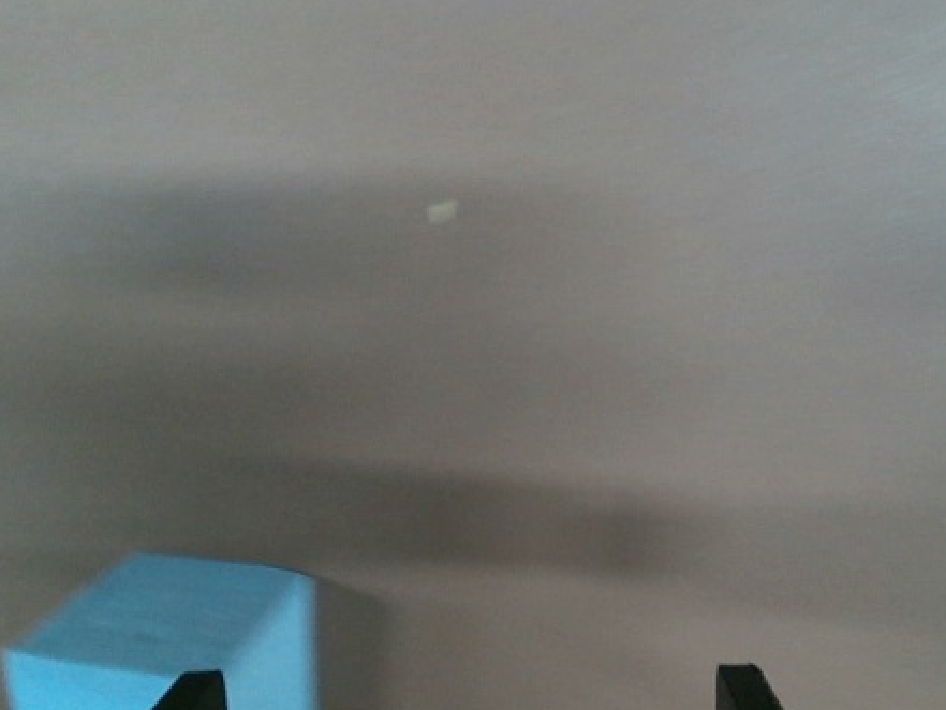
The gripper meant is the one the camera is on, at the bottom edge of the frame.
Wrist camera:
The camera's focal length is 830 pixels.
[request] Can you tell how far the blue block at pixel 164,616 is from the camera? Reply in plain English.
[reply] The camera is 0.231 m from the blue block at pixel 164,616.
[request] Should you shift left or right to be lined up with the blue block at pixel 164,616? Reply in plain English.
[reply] Should be left.
